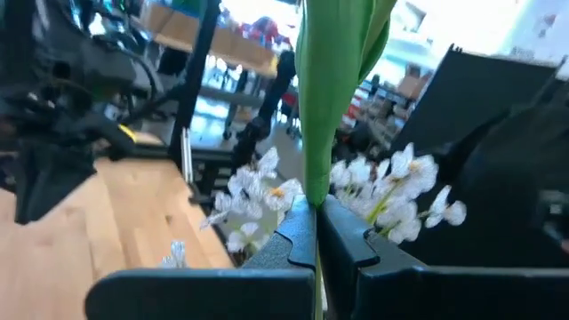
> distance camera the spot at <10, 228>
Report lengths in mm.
466 millimetres
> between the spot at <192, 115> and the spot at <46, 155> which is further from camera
the spot at <192, 115>
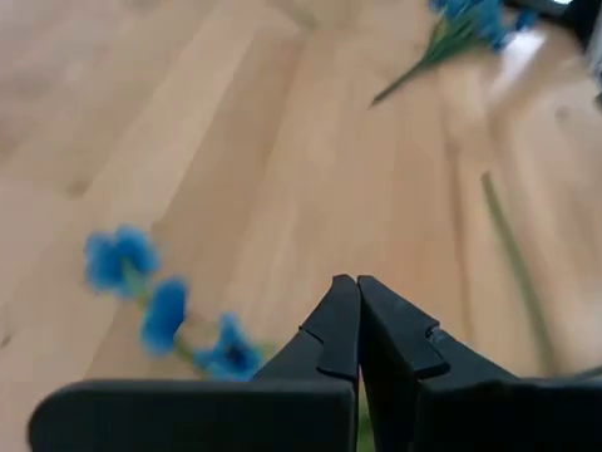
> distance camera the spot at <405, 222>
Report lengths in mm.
283 millimetres
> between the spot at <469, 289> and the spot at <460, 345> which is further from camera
the spot at <469, 289>
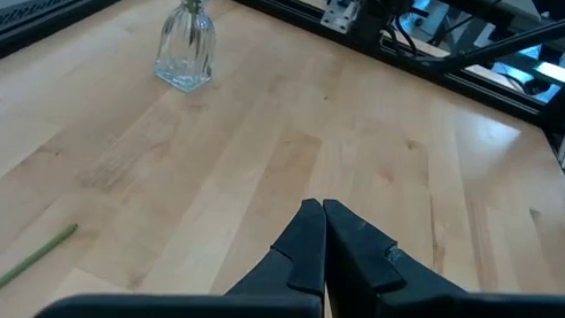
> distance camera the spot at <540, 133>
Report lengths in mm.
666 millimetres
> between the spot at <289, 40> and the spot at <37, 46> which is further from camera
the spot at <289, 40>
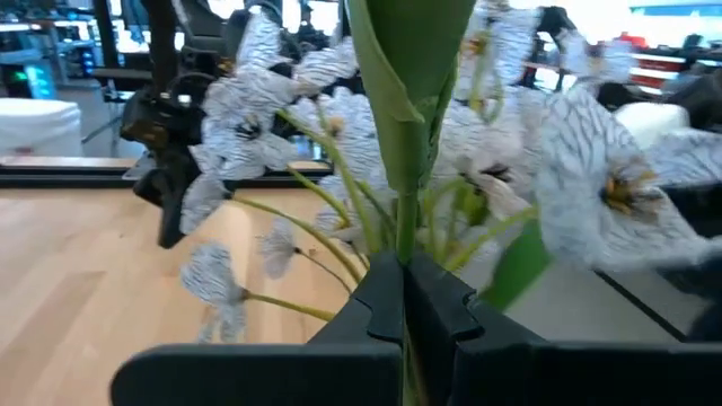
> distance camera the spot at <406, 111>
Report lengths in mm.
80 millimetres
